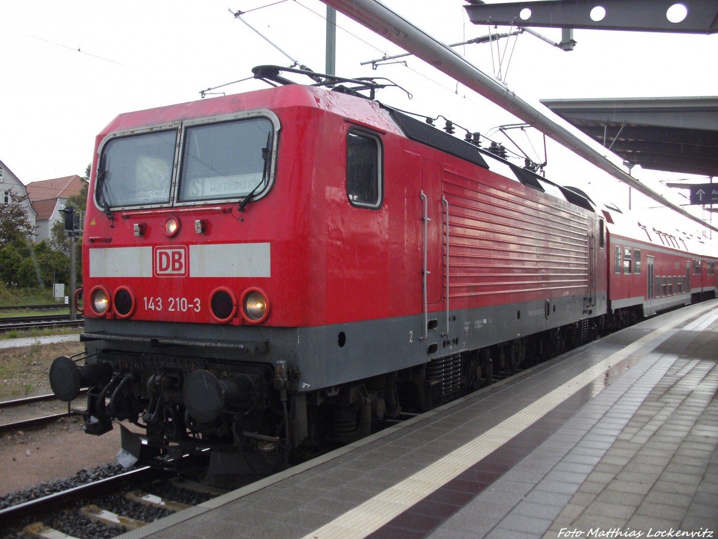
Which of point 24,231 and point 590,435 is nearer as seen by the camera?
point 590,435

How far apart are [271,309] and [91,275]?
2233 millimetres

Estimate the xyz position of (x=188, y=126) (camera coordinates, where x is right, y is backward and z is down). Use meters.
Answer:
(-1.54, -5.48, -1.30)

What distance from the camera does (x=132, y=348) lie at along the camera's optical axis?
554cm

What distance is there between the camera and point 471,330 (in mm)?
7520

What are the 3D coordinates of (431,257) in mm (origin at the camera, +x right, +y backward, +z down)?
(777, -6527, -126)

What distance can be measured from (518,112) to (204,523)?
9974mm

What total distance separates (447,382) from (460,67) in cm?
463

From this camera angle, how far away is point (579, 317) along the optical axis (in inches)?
501

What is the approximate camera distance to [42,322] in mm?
18672

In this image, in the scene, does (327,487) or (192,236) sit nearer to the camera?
(327,487)

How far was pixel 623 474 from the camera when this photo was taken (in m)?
4.59

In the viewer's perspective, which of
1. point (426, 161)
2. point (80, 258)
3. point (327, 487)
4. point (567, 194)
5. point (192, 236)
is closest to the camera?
point (327, 487)

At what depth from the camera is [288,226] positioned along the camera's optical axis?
15.7 feet

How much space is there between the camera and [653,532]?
11.7ft

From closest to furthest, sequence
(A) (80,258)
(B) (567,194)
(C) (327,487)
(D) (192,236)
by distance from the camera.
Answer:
(C) (327,487) → (D) (192,236) → (B) (567,194) → (A) (80,258)

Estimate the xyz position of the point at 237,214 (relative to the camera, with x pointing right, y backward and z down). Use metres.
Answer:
(-1.01, -5.01, -0.45)

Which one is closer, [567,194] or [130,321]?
[130,321]

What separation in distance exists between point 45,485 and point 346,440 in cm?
293

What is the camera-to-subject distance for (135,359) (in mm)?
5477

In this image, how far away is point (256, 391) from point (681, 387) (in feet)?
20.4

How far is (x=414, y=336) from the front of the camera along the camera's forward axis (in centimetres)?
616

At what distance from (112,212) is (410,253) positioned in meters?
2.94
